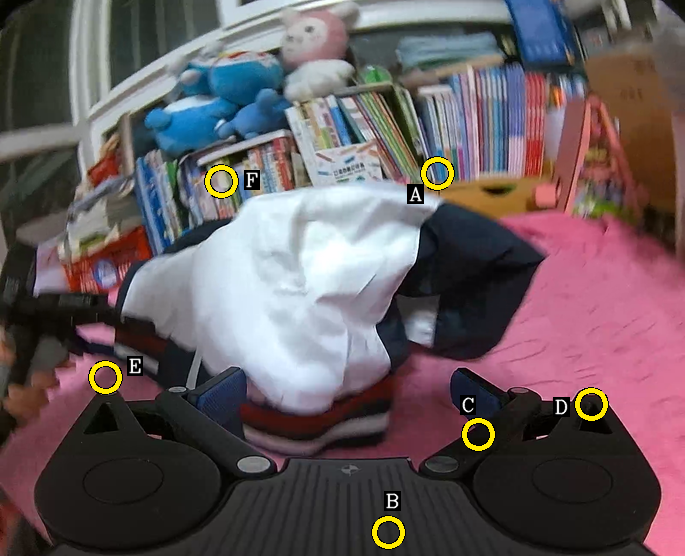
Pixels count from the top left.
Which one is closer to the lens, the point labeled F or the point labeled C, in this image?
point labeled C
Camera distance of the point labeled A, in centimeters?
54.3
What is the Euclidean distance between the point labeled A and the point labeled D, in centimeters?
54.5
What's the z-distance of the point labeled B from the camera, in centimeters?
4.0
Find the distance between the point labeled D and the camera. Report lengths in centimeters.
7.0
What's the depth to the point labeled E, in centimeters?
28.2
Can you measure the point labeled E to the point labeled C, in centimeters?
38.4
